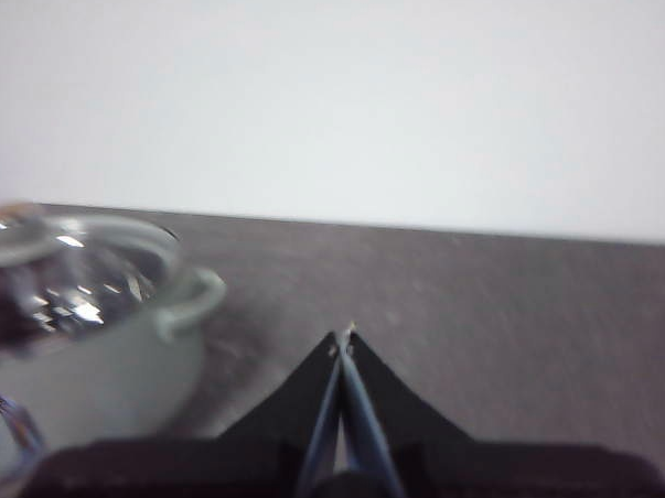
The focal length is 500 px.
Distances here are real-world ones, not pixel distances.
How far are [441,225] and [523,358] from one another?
309 mm

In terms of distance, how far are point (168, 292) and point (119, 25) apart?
0.54 m

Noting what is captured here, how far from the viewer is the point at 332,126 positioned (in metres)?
0.72

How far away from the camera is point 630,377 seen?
0.44 meters

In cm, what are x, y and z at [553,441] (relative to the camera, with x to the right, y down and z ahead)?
(16.9, 14.7, 37.9)

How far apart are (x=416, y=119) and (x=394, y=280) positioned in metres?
0.23

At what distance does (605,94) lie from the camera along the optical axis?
1.960ft

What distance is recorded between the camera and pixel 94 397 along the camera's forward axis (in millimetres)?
339

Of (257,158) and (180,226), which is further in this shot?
(180,226)

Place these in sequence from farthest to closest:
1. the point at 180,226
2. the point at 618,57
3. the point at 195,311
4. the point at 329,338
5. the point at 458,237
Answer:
the point at 180,226, the point at 458,237, the point at 618,57, the point at 195,311, the point at 329,338

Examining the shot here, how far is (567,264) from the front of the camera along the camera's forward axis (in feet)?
2.08

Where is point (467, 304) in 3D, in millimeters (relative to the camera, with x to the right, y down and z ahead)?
(152, 63, 560)

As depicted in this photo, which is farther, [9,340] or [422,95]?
[422,95]

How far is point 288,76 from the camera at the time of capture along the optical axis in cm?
70.5

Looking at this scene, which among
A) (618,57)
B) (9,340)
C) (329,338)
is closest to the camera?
(329,338)

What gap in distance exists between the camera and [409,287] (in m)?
0.60

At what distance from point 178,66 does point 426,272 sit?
0.47 meters

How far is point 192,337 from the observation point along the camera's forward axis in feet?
1.40

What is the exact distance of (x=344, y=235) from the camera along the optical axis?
30.19 inches

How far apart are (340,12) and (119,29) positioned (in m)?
0.34

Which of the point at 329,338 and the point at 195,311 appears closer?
the point at 329,338

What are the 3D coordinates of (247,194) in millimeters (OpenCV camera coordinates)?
(-139, -90, 816)
